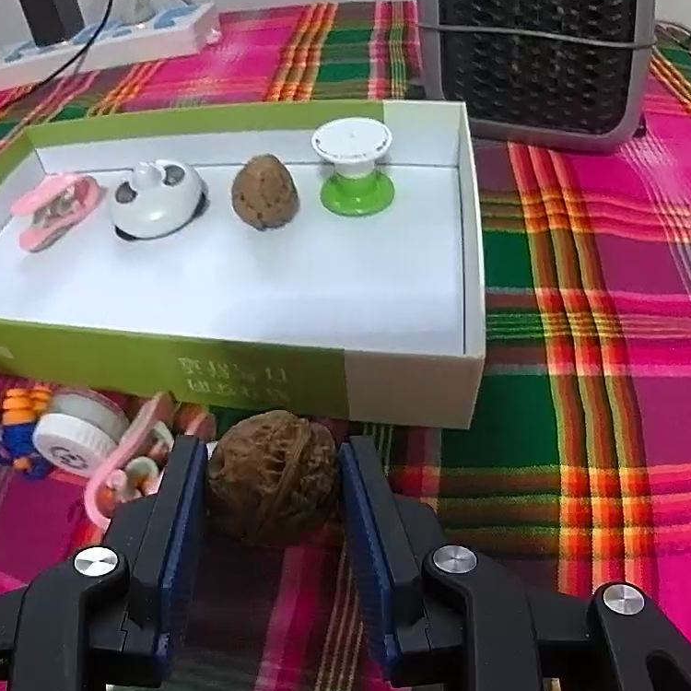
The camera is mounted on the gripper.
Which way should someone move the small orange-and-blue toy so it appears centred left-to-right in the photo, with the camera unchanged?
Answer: right
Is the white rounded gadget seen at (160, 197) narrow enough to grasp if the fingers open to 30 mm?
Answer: No.
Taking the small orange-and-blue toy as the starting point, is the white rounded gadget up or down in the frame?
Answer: up
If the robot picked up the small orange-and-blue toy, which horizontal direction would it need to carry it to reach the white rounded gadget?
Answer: right
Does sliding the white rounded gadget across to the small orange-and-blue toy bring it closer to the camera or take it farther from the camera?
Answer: closer
